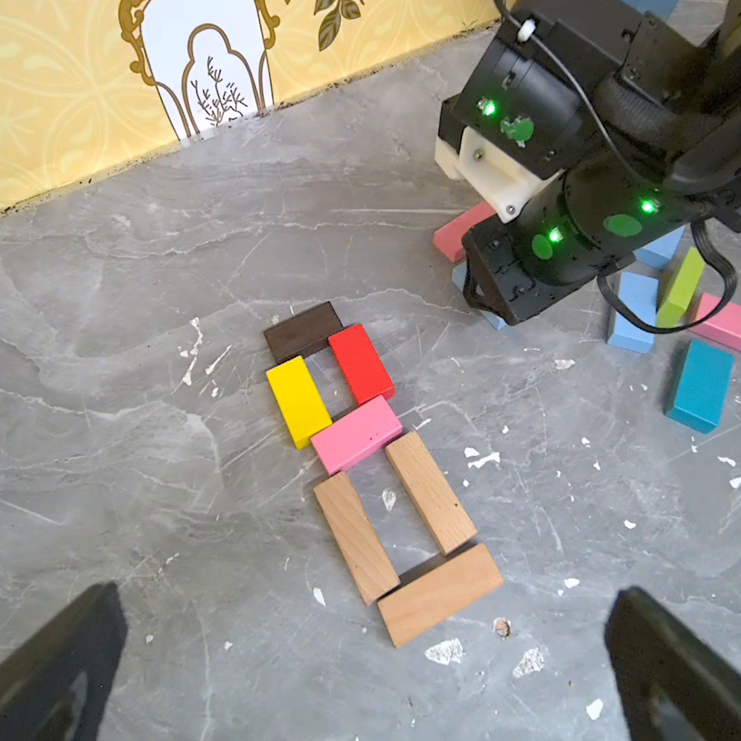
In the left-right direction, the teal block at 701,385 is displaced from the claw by twenty-four centimetres to the right.
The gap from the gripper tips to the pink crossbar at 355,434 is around twenty-five centimetres.
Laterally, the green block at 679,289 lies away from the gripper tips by twenty-four centimetres to the right.
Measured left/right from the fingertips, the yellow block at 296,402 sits four centimetres to the left.
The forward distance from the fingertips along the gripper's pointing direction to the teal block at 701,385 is twenty-three centimetres.
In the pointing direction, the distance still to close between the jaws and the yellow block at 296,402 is twenty-four centimetres.
